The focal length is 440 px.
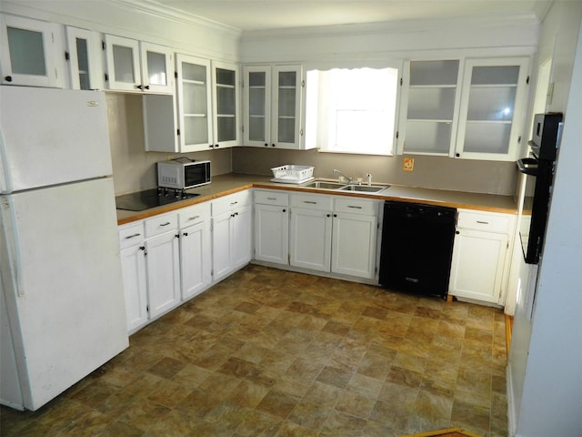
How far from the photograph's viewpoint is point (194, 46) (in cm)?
393

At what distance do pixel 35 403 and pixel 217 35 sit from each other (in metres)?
3.42

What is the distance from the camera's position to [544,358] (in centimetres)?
204

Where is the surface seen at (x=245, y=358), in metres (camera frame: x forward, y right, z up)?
(2.92, -0.31, -0.93)

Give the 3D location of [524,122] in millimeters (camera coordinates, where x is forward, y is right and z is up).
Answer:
(3643, 1946, 801)

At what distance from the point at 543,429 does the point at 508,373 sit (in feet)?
2.10

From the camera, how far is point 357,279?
4.23 m

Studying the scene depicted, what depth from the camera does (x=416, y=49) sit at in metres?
3.95

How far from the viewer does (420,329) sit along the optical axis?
11.0ft

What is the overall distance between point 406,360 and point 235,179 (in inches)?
102

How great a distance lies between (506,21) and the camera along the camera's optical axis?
356cm

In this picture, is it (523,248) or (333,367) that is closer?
(523,248)

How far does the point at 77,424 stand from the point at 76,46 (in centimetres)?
228

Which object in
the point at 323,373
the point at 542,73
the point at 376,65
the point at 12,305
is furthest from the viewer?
the point at 376,65

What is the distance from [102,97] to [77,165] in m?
0.43

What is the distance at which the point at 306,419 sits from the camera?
2.36 m

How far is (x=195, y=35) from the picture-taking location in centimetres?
394

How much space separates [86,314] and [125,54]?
6.21 ft

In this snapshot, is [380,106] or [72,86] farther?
[380,106]

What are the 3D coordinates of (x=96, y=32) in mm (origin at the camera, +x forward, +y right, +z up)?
(2969, -1320, 1265)

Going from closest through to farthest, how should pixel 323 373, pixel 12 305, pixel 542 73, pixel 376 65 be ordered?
pixel 12 305
pixel 323 373
pixel 542 73
pixel 376 65

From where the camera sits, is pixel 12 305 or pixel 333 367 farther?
pixel 333 367

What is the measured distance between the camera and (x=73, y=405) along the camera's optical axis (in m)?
2.43
